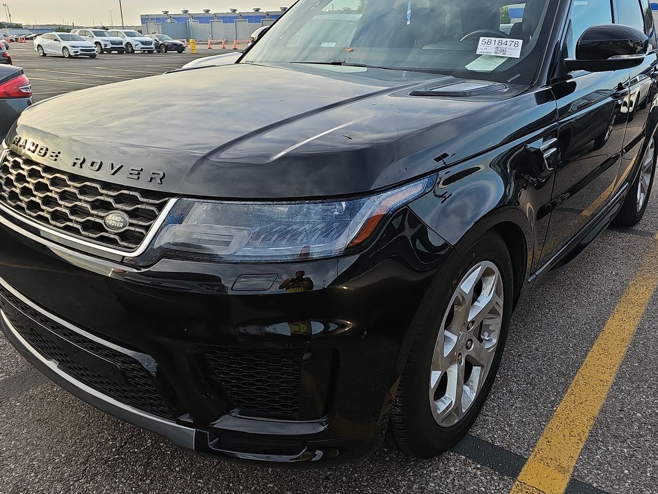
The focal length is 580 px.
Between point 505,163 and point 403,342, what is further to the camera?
point 505,163

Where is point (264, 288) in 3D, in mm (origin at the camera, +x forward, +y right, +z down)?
(1439, -158, 104)

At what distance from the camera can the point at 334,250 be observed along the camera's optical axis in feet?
4.77

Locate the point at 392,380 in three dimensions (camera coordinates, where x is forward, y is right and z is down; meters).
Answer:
(1.61, 0.18, 0.37)

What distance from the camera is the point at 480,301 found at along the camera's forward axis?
200cm

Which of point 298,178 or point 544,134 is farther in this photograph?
point 544,134

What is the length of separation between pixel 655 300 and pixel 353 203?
2642 millimetres

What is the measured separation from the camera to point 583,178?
2.70m

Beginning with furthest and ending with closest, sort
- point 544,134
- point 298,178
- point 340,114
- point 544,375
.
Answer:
point 544,375
point 544,134
point 340,114
point 298,178

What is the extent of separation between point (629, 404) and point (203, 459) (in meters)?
1.71

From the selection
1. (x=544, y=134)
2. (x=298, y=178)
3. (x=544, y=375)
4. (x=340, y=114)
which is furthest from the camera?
(x=544, y=375)

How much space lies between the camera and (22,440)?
2158mm

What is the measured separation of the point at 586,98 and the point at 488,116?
0.98 metres

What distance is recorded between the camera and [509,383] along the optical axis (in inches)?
99.1

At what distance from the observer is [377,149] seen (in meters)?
1.53

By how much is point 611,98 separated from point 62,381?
112 inches

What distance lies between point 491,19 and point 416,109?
3.34ft

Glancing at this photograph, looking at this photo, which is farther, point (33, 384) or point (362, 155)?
point (33, 384)

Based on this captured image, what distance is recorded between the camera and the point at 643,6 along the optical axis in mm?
4186

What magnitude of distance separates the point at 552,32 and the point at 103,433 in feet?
7.98

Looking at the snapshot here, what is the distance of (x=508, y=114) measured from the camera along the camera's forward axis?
199 centimetres

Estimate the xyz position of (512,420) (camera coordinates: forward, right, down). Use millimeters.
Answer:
(2270, 729, 686)

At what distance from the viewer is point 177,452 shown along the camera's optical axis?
2.10 m
